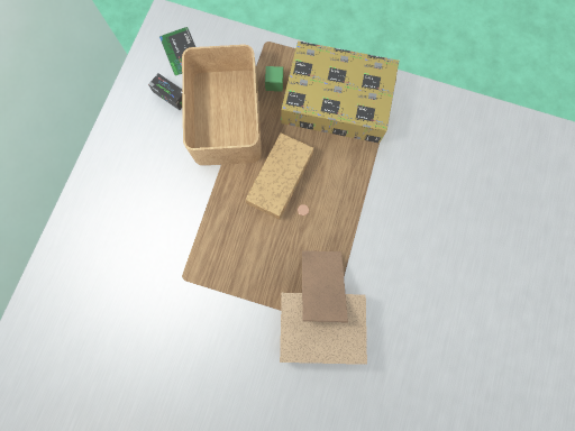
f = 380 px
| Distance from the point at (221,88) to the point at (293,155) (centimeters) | 18.4 |
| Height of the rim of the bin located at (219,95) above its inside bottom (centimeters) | 6.5 |
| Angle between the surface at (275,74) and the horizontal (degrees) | 0 |
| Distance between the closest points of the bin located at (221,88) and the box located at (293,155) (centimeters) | 1.6 |
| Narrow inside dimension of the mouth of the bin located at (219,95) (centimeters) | 10.7 |
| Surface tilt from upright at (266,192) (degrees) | 90 |
